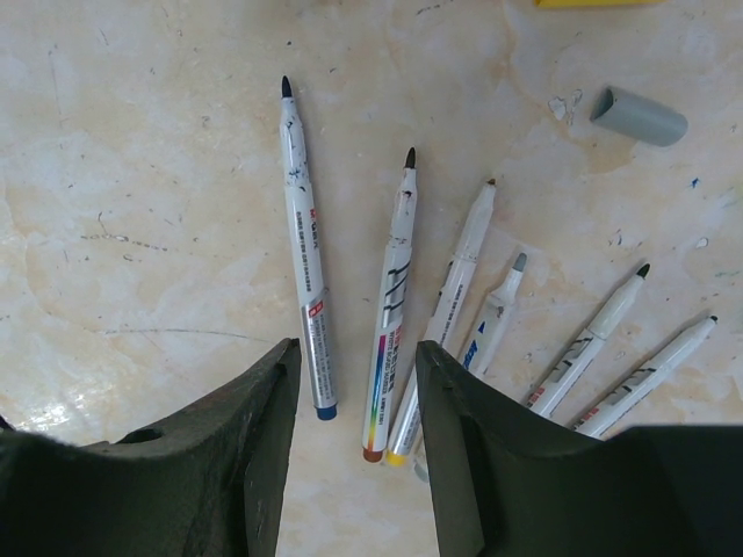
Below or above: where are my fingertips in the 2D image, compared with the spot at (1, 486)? In the 2D image, the fingertips are above the spot at (1, 486).
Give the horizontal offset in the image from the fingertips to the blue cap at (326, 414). Probably 1.5 centimeters to the left.
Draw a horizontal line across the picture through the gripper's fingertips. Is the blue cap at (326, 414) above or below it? The blue cap at (326, 414) appears below the gripper's fingertips in the picture.
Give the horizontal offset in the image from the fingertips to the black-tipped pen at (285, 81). Probably 2.5 centimeters to the left.
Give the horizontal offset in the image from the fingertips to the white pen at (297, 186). Probably 2.2 centimeters to the left.
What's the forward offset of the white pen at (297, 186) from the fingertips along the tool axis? Estimated 4.9 centimeters.
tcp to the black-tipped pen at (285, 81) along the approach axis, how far Looks like 7.0 centimeters.
